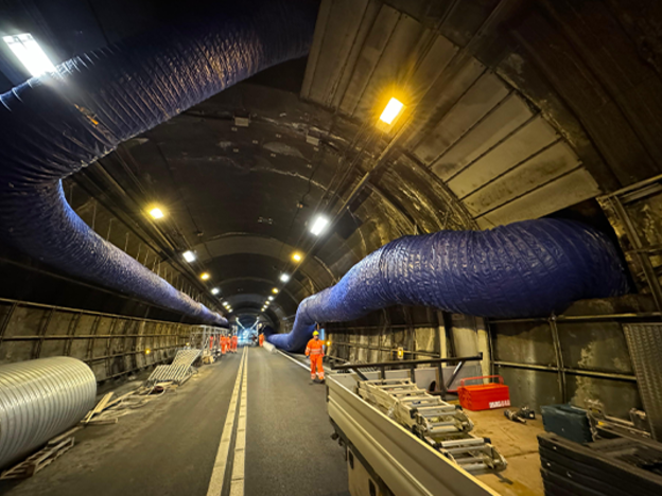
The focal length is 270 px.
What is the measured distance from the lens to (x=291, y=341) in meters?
16.9

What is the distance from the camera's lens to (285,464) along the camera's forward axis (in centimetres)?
375

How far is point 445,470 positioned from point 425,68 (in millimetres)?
4302

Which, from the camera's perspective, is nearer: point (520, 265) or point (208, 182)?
point (520, 265)

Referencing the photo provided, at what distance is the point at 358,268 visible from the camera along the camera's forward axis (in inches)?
232

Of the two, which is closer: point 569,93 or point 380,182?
point 569,93

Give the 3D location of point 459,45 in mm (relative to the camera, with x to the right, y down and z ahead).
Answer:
(1562, -2463, 3305)

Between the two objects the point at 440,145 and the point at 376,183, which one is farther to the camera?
the point at 376,183

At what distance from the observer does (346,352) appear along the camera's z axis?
1328 centimetres

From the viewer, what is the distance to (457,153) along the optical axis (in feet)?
14.5

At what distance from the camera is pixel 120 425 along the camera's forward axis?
5.50 meters

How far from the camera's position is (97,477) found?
354cm

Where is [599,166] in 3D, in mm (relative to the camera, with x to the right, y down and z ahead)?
(3182, -961, 3233)

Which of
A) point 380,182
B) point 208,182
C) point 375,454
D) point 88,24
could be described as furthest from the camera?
point 208,182

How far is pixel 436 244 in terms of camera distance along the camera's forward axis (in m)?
3.97

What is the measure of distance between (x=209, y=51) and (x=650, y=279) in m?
5.53

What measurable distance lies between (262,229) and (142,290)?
16.5ft

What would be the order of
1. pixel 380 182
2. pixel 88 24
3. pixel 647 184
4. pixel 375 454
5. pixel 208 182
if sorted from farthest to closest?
pixel 208 182
pixel 380 182
pixel 88 24
pixel 647 184
pixel 375 454

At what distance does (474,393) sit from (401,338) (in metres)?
5.01

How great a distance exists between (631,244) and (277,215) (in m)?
8.59

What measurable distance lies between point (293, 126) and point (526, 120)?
12.9 feet

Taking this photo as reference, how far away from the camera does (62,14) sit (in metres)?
3.34

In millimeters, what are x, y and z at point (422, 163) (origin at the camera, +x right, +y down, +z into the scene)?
(1663, -1529, 4940)
